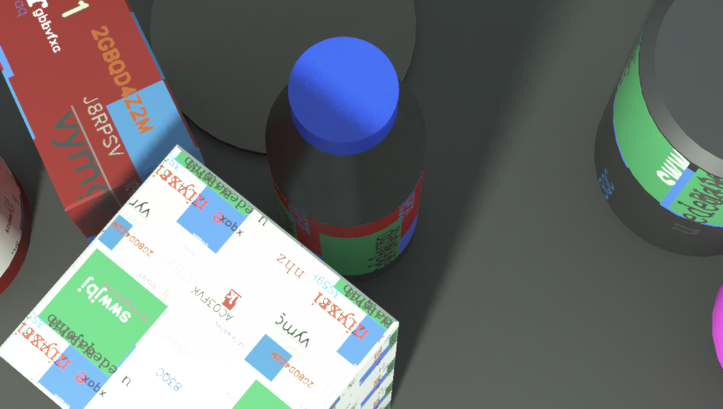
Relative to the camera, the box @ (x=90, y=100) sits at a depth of 43.1 cm.
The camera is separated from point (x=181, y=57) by 60.5 cm.
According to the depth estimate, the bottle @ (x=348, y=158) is 46.1 cm from the camera.
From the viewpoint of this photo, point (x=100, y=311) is 39.3 cm away.
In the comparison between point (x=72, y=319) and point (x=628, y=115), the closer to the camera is point (x=72, y=319).
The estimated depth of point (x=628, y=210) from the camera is 57.2 cm.
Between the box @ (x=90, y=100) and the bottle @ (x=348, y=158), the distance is 7.5 cm.
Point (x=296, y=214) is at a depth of 50.8 cm.
